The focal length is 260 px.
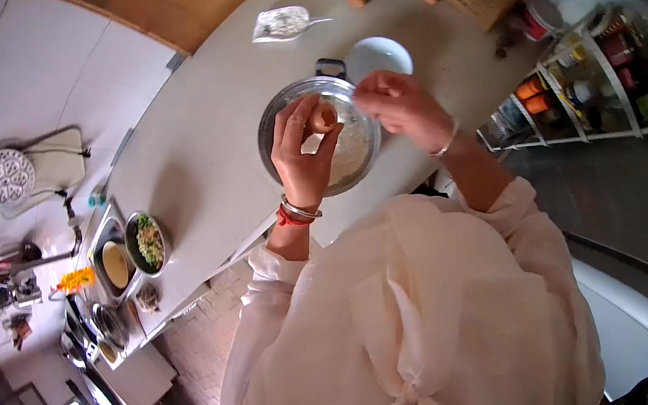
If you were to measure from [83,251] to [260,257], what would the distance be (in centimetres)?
138.6

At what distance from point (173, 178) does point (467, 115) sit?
0.895 metres

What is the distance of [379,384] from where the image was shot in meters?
0.152

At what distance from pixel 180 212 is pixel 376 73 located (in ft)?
2.435

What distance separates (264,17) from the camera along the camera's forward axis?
59.2 cm

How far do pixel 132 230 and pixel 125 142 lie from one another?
0.340 meters

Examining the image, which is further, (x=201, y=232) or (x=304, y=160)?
(x=201, y=232)

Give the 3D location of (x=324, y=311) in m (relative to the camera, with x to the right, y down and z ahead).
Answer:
(0.002, 0.101, 0.223)

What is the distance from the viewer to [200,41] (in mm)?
630

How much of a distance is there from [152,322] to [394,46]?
1262 millimetres

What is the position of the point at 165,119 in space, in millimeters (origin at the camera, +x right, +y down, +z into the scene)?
(-528, -281, 719)

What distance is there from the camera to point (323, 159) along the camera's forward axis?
313mm

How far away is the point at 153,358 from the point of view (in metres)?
1.649

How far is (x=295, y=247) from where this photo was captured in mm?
358

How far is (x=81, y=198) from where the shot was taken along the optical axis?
70.0 cm

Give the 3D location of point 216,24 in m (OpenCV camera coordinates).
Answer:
(-0.328, -0.560, 0.615)

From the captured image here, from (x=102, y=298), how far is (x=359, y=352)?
1410 millimetres

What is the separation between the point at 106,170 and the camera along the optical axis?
75.6 centimetres

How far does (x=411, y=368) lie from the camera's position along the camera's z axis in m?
0.135
